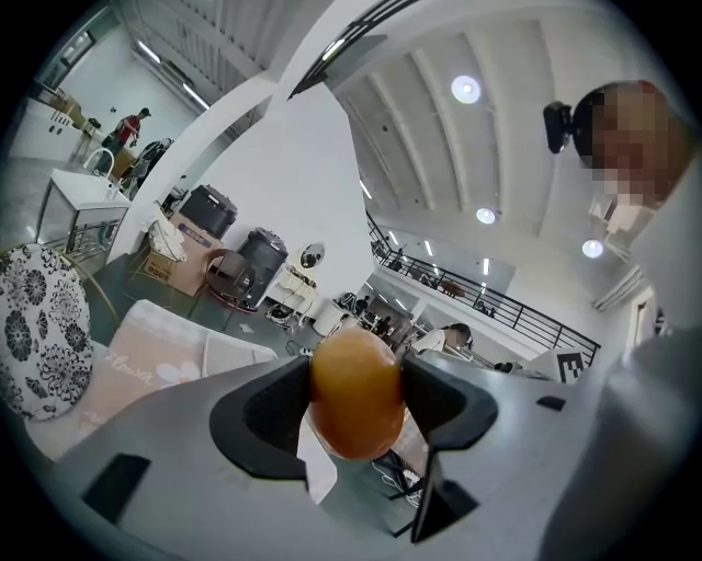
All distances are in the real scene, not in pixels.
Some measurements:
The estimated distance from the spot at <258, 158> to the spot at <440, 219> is 6.32 meters.
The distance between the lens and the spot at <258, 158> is 1.77 meters.
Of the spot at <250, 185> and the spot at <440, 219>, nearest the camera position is the spot at <250, 185>.
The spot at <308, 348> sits 2.29 meters from the camera.
